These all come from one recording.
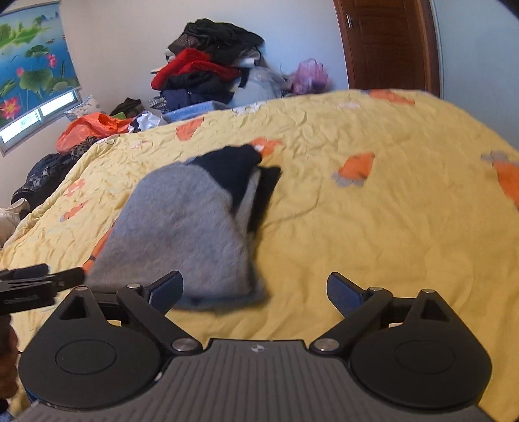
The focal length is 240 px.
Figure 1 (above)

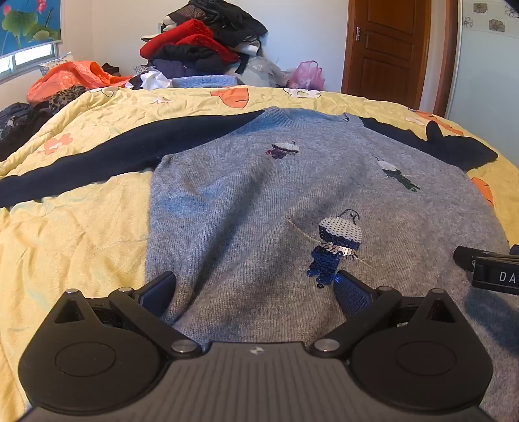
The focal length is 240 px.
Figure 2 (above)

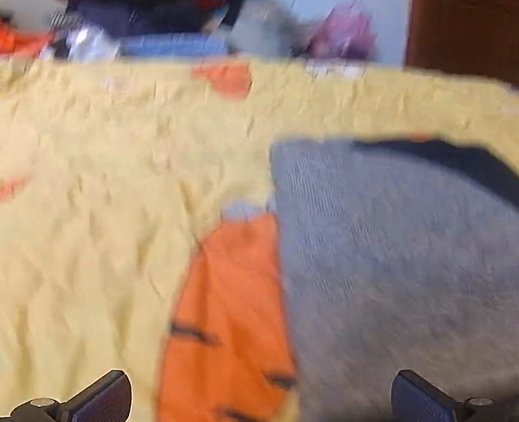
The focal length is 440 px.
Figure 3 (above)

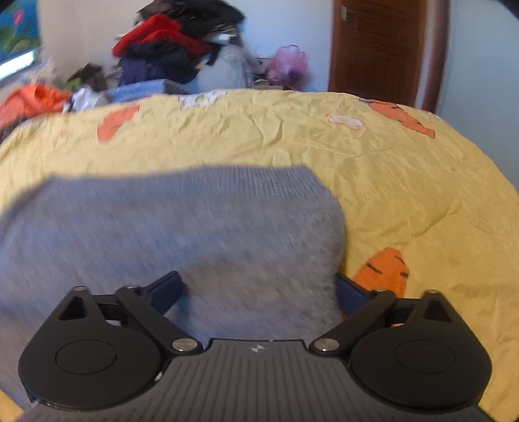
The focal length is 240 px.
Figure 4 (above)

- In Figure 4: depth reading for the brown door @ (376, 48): 152.9 cm
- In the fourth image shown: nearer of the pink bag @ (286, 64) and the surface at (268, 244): the surface at (268, 244)
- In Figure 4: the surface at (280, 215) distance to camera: 19.6 cm
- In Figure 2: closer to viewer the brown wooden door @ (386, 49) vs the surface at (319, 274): the surface at (319, 274)
